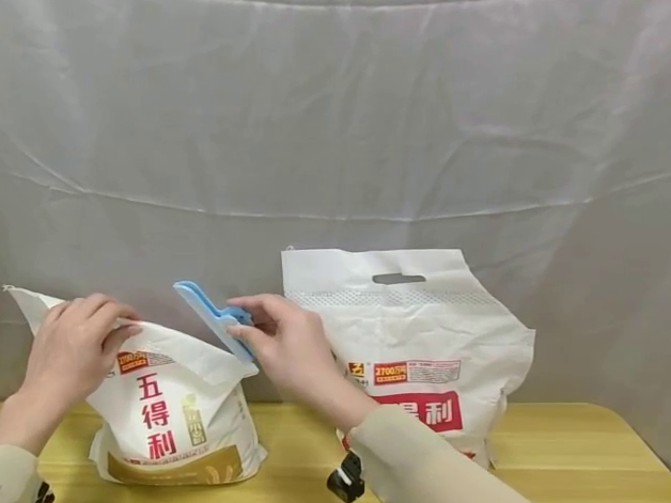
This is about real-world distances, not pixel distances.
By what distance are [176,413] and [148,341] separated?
3.88 inches

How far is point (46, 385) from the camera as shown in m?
0.427

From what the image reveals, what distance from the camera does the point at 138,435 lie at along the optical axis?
54.1cm

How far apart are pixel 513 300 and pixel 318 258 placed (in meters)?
0.285

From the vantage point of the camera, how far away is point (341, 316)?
599 mm

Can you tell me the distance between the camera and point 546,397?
843 mm

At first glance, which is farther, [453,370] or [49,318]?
[453,370]

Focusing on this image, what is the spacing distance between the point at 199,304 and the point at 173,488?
299mm

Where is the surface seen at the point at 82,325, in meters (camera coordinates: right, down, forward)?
(-0.243, 0.078, 0.458)

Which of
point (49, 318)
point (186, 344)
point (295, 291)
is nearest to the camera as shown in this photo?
point (49, 318)

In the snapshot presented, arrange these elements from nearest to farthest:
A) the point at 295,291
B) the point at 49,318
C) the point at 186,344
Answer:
the point at 49,318 < the point at 186,344 < the point at 295,291

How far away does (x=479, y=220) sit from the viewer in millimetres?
630

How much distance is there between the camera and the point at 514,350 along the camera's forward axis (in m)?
0.586

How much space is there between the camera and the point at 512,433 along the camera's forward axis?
2.508 ft

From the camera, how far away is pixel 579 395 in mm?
827

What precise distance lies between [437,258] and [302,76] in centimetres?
24.6

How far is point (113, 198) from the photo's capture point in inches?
21.45

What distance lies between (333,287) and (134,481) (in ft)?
1.193

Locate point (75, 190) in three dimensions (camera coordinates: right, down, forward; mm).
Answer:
(-286, -75, 534)

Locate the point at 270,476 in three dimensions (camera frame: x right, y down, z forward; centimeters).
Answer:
(-8.5, 32.9, 64.9)

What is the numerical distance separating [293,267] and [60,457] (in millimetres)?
427

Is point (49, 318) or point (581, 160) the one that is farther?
point (581, 160)
